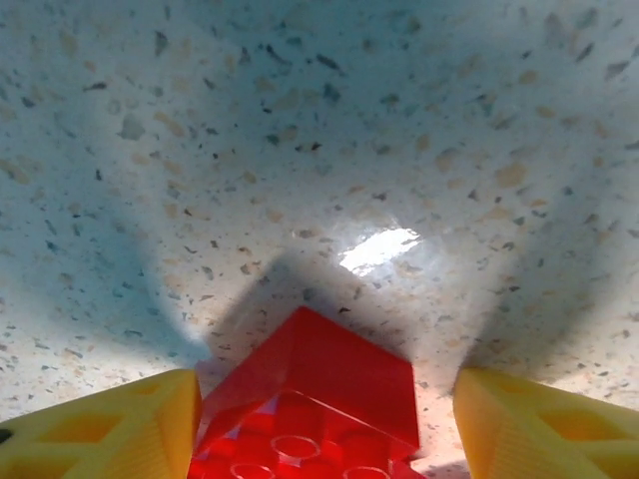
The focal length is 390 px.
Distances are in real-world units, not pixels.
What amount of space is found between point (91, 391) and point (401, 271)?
9.8 cm

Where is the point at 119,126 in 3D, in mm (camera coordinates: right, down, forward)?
(-32, -18, 61)

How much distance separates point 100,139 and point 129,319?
0.148ft

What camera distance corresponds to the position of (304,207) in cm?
6.6

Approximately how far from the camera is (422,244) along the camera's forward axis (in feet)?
0.226

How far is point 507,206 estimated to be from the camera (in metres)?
0.062

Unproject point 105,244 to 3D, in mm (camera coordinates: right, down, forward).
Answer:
(-43, 0, 77)

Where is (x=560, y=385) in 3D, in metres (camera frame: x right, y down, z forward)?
(0.055, 0.033, 0.089)

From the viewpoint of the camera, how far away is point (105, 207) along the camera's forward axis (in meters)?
0.071

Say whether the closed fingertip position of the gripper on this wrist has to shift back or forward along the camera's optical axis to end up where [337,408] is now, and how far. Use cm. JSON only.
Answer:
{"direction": "back", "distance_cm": 2.2}

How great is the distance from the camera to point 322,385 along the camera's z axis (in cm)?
7.2

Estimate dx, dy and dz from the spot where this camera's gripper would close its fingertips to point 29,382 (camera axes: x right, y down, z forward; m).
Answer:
(-0.087, 0.006, 0.020)

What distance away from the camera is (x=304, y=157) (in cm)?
6.1

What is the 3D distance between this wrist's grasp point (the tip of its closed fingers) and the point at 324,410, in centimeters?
2.3

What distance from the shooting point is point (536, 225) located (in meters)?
0.064

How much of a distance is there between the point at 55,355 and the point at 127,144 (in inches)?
2.86

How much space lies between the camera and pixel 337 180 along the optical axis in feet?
0.206

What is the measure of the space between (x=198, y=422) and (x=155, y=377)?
0.014 meters

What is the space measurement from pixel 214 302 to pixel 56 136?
42 millimetres

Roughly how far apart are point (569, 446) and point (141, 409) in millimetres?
71

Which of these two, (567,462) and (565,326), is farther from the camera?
(565,326)

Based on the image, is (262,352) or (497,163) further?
(262,352)

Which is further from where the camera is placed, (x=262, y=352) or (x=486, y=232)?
(x=262, y=352)

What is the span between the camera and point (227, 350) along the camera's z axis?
93mm

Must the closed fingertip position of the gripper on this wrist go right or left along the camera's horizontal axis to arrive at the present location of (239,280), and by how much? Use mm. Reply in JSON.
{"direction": "left", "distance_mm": 18}
